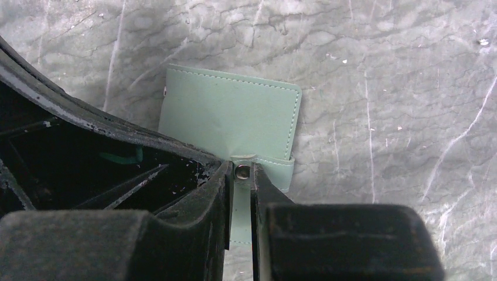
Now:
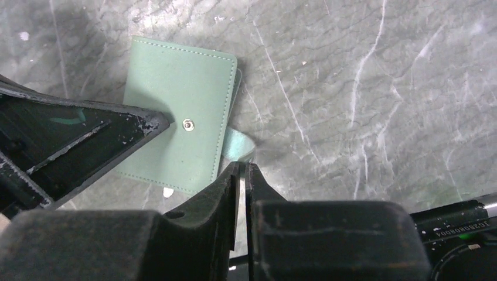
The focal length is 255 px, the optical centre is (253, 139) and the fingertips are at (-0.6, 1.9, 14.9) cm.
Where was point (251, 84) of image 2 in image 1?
[340, 135]
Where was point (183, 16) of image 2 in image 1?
[293, 41]
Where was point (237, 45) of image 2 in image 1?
[340, 90]
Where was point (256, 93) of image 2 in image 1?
[343, 145]
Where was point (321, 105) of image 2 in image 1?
[401, 173]
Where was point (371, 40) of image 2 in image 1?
[466, 124]
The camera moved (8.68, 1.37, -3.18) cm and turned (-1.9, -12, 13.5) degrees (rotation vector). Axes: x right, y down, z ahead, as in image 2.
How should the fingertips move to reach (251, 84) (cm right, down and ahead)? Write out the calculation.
Same point in image 1: (340, 135)
Lens distortion: small
With the camera's turn undone = (340, 135) rotated by (1.9, 12, -13.5) degrees = (400, 97)
Shift in x = 400 - 251 = 149 px
Pixels from centre = 400 - 253 = 147 px
Depth = (focal length × move right - pixels from centre × move ahead) / shift = (255 × 8.68 - 147 × (-3.18)) / 149 = (2213.4 - (-467.46)) / 149 = 2680.86 / 149 = 18.0 cm
Right of the camera = (x - centre x) × depth / focal length = (251 - 253) × 18.0 / 255 = -0.1 cm
Down from the camera = (y - centre y) × depth / focal length = (84 - 139) × 18.0 / 255 = -3.9 cm
From the fingertips = (right, down, depth) - fingertips = (-0.1, -3.9, 18.0) - (-0.6, 1.9, 14.9) = (0.5, -5.8, 3.1) cm
If I closed now, would that point be between the fingertips? no
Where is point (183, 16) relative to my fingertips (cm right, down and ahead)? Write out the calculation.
Same point in image 1: (293, 41)
Lens distortion: small
With the camera's turn undone = (293, 41) rotated by (1.9, 12, -13.5) degrees = (324, 13)
Shift in x = 324 - 183 = 141 px
Pixels from centre = 324 - 253 = 71 px
Depth = (focal length × move right - pixels from centre × move ahead) / shift = (255 × 8.68 - 71 × (-3.18)) / 141 = (2213.4 - (-225.78)) / 141 = 2439.18 / 141 = 17.3 cm
Right of the camera = (x - centre x) × depth / focal length = (183 - 253) × 17.3 / 255 = -4.7 cm
Down from the camera = (y - centre y) × depth / focal length = (16 - 139) × 17.3 / 255 = -8.3 cm
From the fingertips = (right, down, depth) - fingertips = (-4.7, -8.3, 17.3) - (-0.6, 1.9, 14.9) = (-4.1, -10.2, 2.4) cm
If I closed now, would that point be between the fingertips? no
